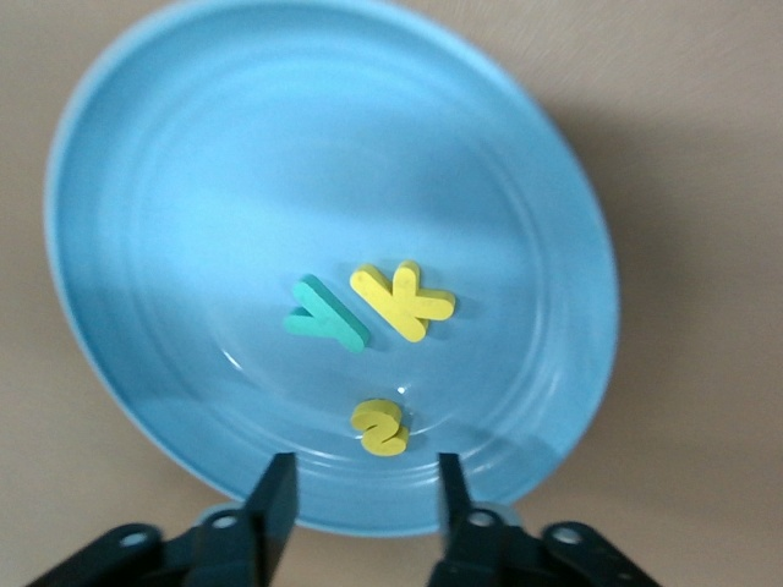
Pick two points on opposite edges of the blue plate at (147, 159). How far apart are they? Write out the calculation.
Actual size ≈ 19.0 cm
Edge pixels: (51, 268), (614, 268)
Size in pixels = 614 - 51 = 563 px
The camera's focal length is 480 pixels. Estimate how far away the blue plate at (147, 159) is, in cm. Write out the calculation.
Depth = focal length · actual size / size in pixels = 480 · 19.0 / 563 = 16.2 cm
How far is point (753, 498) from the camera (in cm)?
18.3
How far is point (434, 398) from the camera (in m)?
0.184
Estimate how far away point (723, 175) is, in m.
0.141
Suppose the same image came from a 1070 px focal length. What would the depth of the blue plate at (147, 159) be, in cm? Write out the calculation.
Depth = focal length · actual size / size in pixels = 1070 · 19.0 / 563 = 36.1 cm
